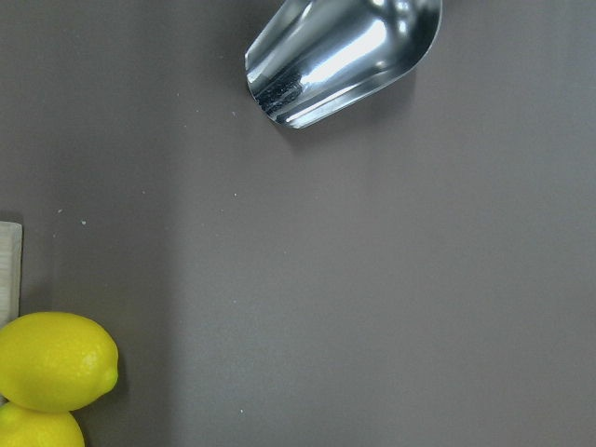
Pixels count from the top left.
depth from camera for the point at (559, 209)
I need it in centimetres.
36.5 centimetres
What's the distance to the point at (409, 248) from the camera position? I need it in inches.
14.1 inches
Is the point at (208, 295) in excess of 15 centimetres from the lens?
yes
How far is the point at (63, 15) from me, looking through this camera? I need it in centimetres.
31.9 centimetres
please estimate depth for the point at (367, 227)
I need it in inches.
13.9 inches
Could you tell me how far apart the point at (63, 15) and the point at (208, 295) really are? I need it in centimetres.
23.8 centimetres
